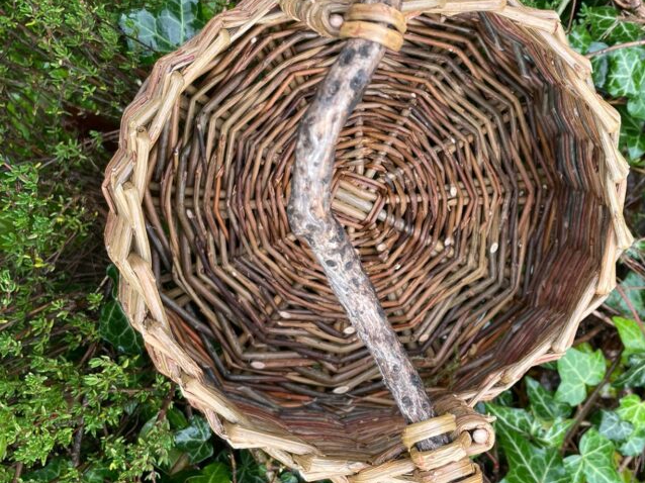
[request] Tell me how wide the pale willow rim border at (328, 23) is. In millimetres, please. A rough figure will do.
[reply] 267
